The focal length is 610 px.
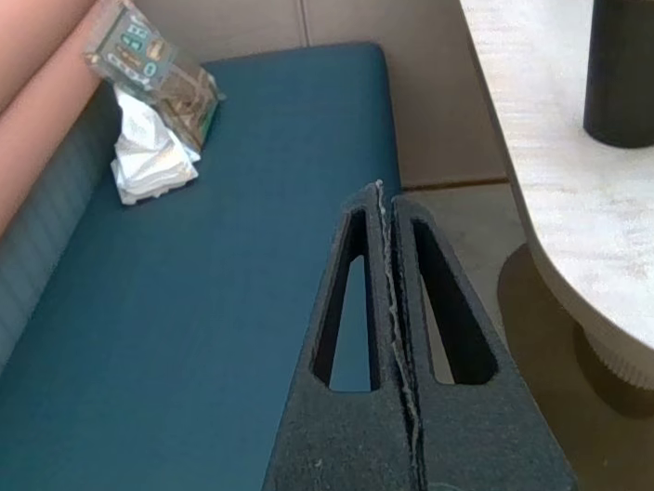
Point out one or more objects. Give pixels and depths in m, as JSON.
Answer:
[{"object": "black cup", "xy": [648, 47], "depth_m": 0.392}]

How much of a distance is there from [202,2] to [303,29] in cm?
26.2

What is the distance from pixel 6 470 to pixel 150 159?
0.568 metres

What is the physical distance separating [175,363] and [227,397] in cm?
9.9

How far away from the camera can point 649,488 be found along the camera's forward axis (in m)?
1.030

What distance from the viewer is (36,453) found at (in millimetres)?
721

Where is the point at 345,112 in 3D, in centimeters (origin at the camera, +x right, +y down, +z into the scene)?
(4.1, -27.7, 123.3)

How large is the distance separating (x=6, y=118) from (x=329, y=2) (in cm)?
91.3

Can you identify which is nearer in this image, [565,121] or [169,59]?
[565,121]

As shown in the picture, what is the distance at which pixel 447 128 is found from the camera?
1.731 meters

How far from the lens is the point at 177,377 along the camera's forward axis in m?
0.778

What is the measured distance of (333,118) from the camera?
122.0 centimetres

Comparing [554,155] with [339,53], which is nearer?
[554,155]

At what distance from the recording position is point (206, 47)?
5.205ft

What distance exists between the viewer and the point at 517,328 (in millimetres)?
1307

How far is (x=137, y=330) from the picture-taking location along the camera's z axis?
85.1 cm

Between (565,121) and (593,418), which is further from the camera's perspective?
(593,418)

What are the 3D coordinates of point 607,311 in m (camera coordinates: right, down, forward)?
(0.161, 0.038, 0.344)
